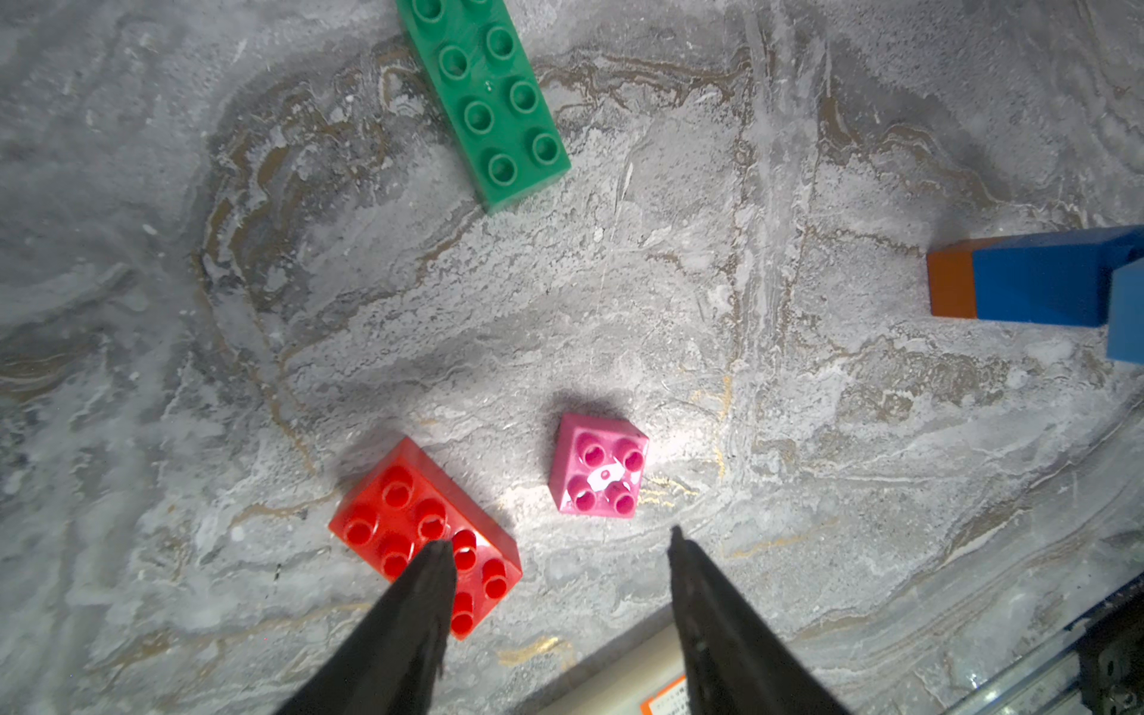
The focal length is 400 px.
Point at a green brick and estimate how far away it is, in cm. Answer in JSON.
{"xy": [462, 33], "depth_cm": 12.8}
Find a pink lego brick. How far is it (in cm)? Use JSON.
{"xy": [601, 448], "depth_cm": 14.8}
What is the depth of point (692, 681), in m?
0.086
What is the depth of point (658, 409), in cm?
17.7
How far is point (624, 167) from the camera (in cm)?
16.2
